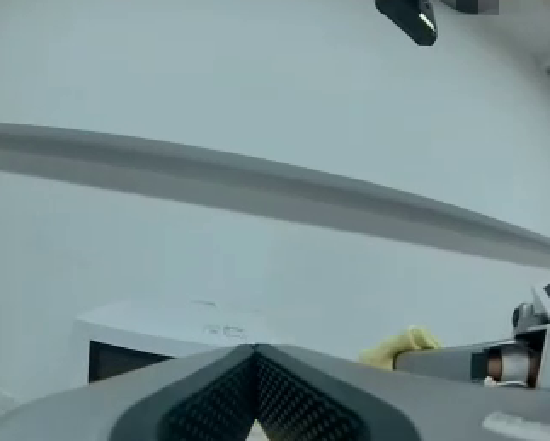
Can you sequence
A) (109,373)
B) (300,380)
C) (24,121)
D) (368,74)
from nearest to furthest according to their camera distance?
(300,380) < (109,373) < (24,121) < (368,74)

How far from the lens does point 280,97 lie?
89.2cm

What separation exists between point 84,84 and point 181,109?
410mm

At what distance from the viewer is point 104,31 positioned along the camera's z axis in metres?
0.79

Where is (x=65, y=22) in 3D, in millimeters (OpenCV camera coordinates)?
(-907, -908, 758)

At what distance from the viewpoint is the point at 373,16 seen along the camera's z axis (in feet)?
3.62

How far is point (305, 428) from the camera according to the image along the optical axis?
74 millimetres

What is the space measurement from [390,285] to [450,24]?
1.67 metres

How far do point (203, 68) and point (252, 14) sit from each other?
0.39 m

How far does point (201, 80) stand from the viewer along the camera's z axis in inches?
32.94

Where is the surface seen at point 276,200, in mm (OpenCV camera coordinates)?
(7, -78, 981)

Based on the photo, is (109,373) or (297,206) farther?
(297,206)

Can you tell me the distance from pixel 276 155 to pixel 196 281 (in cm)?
52.0

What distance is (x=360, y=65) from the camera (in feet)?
3.32

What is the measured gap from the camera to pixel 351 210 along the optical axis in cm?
104.1

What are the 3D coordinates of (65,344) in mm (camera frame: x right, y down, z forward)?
(-767, 468, 711)

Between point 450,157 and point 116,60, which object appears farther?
point 450,157

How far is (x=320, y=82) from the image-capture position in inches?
37.25

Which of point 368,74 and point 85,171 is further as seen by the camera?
point 368,74

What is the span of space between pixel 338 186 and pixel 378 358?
81.8cm

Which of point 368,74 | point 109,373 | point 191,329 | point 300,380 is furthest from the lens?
point 368,74

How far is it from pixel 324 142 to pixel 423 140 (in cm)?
47.7

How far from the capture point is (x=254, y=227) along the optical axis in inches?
37.18
